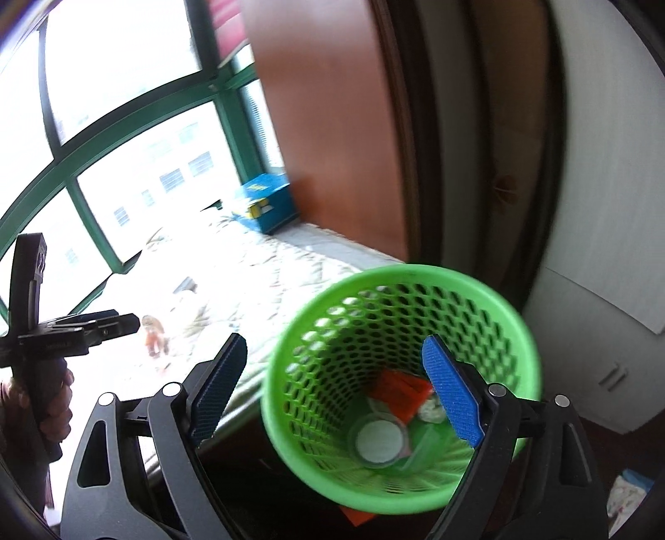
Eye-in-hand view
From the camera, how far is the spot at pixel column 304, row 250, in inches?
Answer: 19.4
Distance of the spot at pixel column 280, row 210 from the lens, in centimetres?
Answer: 58.6
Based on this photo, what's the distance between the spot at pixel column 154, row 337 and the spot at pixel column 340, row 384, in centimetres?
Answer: 33.1
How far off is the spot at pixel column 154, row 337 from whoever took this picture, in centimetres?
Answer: 35.9
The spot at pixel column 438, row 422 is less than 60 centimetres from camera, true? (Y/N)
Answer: Y
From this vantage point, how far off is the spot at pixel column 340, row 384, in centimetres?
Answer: 36.2
